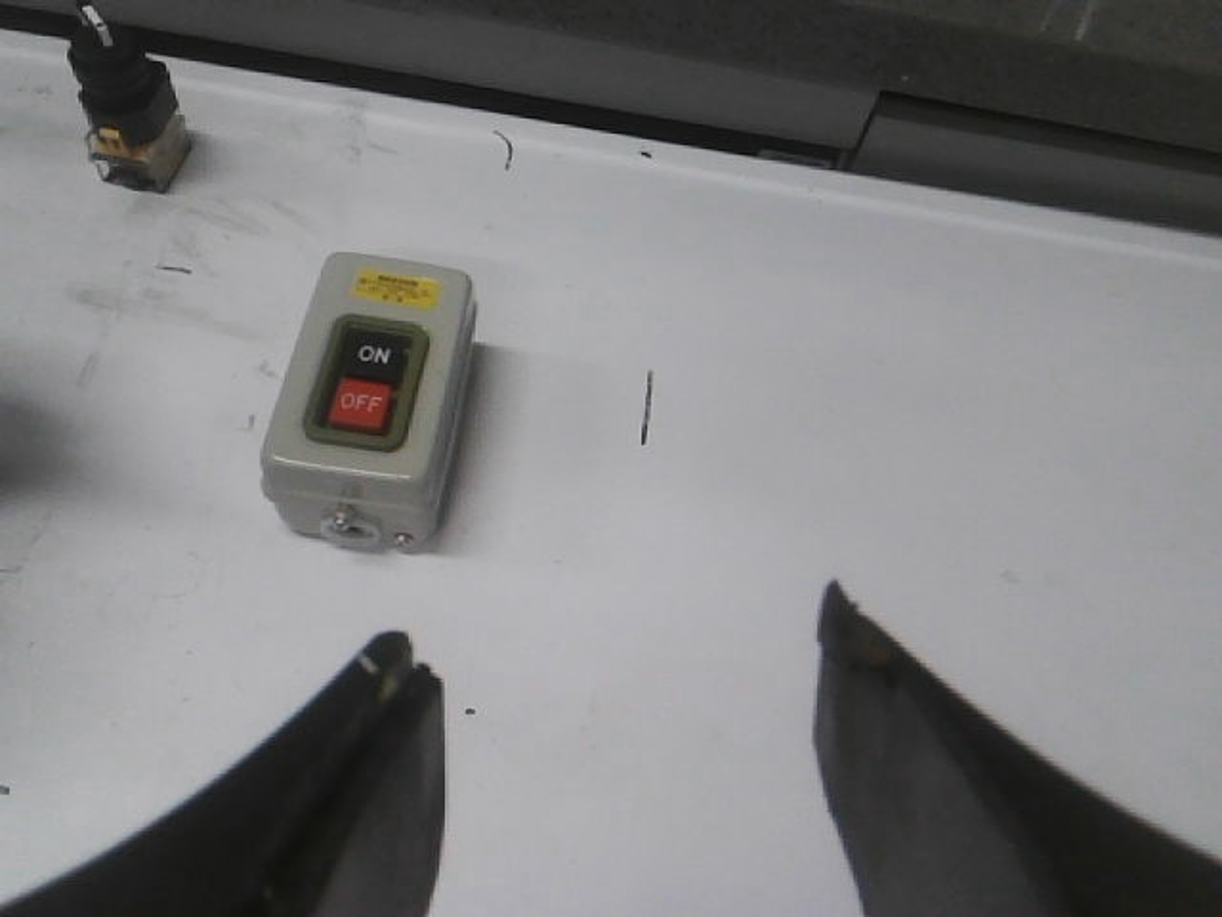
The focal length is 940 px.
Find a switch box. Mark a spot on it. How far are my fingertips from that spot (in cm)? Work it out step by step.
Where the fingertips would meet: pixel (629, 694), depth ≈ 11.7 cm
Switch box: pixel (358, 447), depth ≈ 30.7 cm
Forward = object depth − fingertip depth = 30.7 − 11.7 = 19.0 cm
Right of the fingertips ≈ -8.4 cm
Down from the fingertips ≈ -2.8 cm
Straight-line distance = √(forward² + right² + down²) = √(19.0² + (-8.4)² + (-2.8)²) = 21.0 cm
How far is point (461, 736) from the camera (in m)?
0.313
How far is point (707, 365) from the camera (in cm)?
41.0
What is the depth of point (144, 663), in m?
0.312
